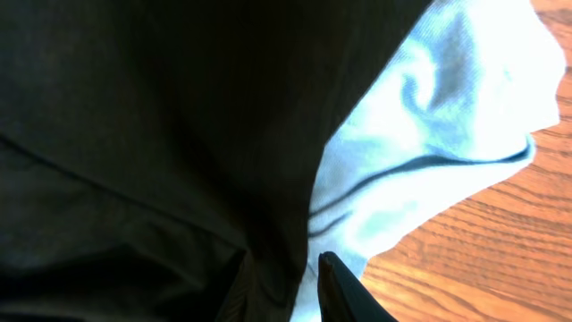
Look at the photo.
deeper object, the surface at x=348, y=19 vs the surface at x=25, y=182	surface at x=25, y=182
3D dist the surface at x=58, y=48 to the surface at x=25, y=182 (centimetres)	6
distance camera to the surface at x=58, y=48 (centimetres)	10
